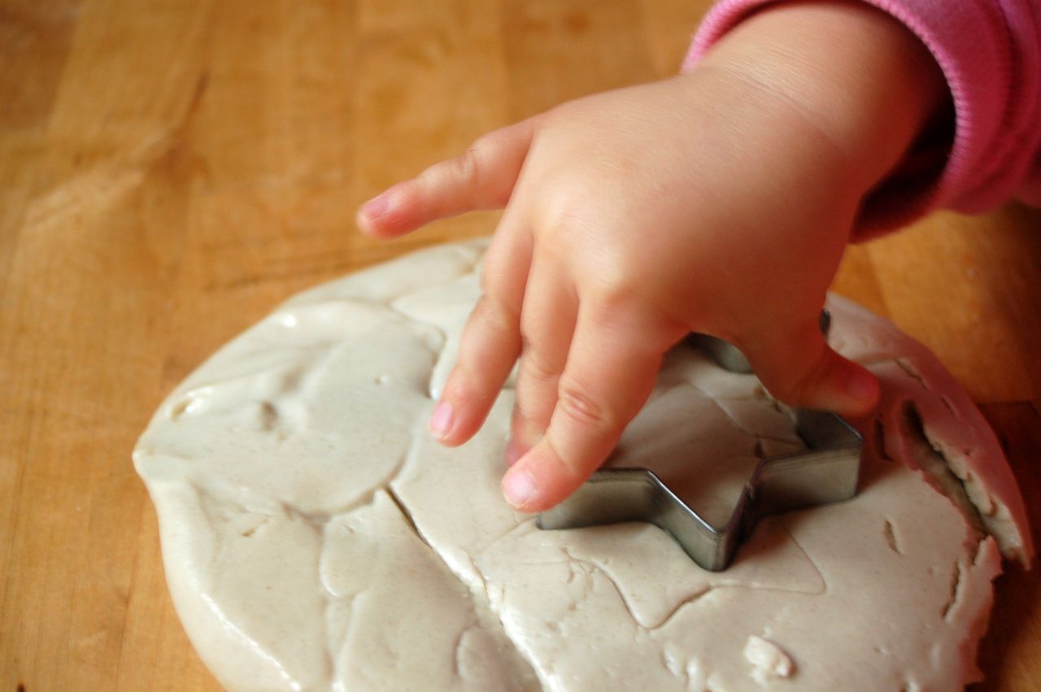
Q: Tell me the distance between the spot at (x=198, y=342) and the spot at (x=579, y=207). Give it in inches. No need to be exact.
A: Estimated: 5 inches.
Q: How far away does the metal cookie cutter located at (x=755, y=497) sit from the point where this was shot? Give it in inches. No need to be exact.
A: 11 inches, roughly.
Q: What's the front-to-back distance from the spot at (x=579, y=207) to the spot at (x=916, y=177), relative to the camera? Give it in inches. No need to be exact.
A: Roughly 2 inches.
